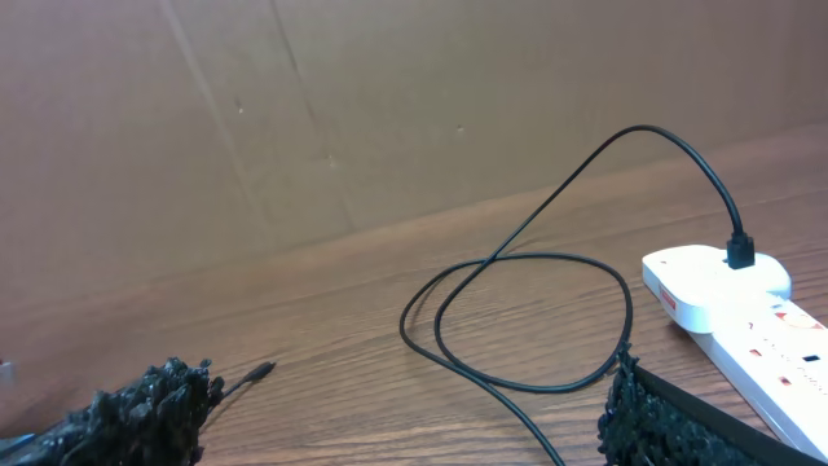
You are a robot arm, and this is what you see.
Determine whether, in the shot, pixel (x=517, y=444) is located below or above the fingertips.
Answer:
below
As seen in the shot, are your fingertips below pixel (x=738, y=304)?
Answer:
yes
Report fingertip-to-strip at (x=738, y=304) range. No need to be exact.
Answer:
~27 cm
